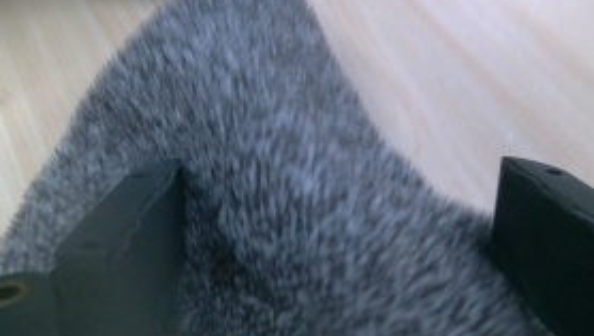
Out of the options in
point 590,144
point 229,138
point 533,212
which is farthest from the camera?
point 590,144

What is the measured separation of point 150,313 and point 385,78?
0.105m

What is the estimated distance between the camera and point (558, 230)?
0.078m

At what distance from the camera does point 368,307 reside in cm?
8.7

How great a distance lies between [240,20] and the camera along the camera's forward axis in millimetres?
153

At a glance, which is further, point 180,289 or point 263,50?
point 263,50

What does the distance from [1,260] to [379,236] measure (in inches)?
3.38

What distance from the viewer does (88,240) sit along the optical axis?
0.069 m

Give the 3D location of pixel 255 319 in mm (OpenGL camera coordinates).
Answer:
(-8, -29, -91)

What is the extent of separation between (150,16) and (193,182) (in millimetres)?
86

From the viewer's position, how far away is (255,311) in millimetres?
91

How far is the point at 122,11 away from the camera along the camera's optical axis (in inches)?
6.57

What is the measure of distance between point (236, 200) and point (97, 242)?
0.037 metres

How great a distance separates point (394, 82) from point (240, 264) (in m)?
0.085

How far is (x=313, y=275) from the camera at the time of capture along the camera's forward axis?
0.091 m

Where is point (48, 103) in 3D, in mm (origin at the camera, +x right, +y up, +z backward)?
(-80, 21, -149)

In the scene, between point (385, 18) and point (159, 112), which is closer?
point (159, 112)

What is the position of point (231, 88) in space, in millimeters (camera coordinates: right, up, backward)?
(-18, 22, -127)

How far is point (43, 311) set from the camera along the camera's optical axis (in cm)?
5.8

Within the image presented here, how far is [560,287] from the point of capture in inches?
3.06

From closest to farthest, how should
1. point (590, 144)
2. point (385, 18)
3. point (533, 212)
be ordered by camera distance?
1. point (533, 212)
2. point (590, 144)
3. point (385, 18)

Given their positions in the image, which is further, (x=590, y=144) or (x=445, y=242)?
(x=590, y=144)

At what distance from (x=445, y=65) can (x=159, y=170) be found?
0.340 ft
